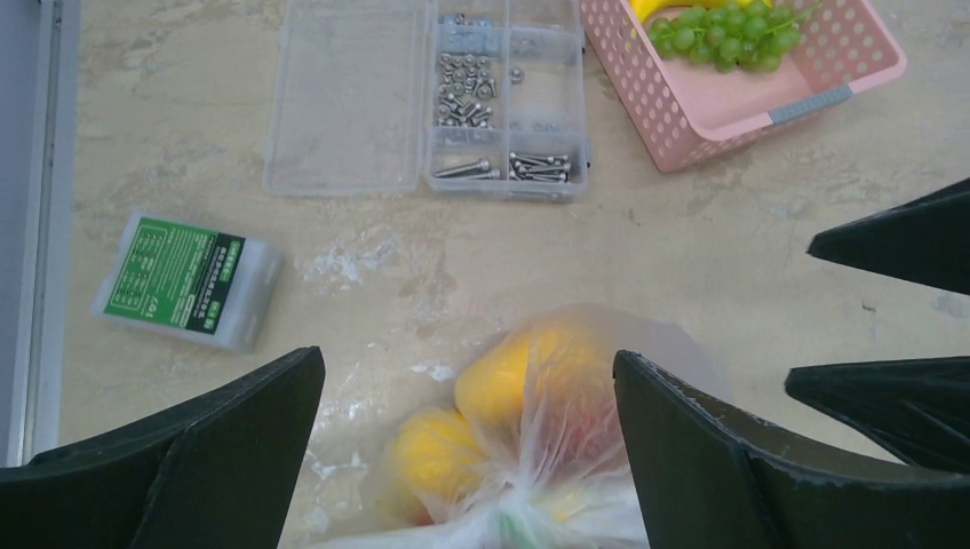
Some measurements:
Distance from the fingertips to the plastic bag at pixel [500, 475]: 13.7 cm.
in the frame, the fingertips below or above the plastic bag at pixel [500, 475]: Above.
